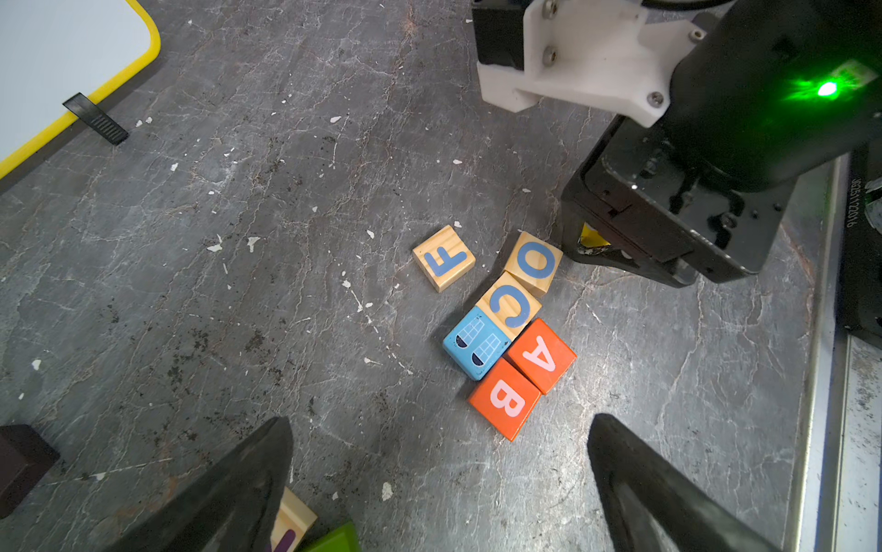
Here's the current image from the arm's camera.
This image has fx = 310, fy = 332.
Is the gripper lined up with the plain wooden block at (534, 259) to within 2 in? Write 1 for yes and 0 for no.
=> 0
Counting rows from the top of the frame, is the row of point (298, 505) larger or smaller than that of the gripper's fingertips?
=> larger
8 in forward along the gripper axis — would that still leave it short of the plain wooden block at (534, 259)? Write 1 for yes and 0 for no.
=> 0
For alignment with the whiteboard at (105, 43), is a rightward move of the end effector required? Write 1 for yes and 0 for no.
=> 0
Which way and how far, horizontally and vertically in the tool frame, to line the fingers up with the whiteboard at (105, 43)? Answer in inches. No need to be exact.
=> 9 in left and 5 in up
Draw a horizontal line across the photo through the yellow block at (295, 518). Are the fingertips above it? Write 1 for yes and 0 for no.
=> 1
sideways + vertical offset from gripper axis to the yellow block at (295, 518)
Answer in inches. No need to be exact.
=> 3 in left and 3 in down
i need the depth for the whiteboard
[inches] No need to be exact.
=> 9 in
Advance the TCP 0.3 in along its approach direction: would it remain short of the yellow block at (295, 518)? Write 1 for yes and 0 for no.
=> 1
